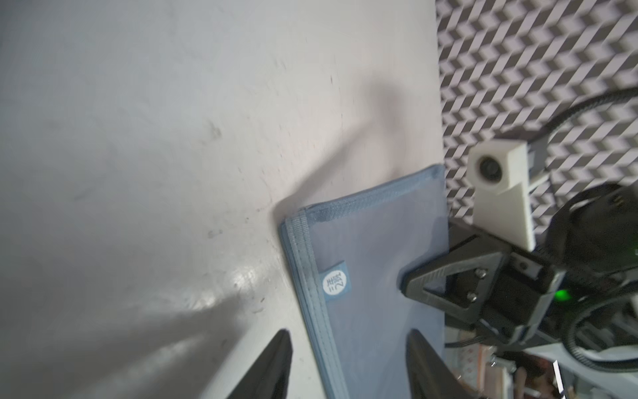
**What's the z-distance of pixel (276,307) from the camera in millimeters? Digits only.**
119

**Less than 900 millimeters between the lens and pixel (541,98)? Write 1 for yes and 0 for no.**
1

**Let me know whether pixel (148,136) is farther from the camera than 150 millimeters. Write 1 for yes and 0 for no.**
0

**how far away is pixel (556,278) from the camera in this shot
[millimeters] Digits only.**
153

